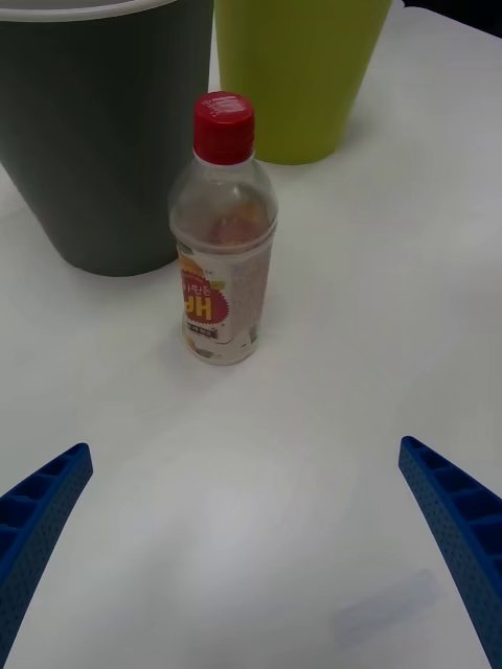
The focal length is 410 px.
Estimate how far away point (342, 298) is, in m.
0.405
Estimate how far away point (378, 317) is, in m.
0.395
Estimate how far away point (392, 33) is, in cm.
70.6
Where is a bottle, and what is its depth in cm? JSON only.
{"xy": [222, 235], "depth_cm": 23.4}
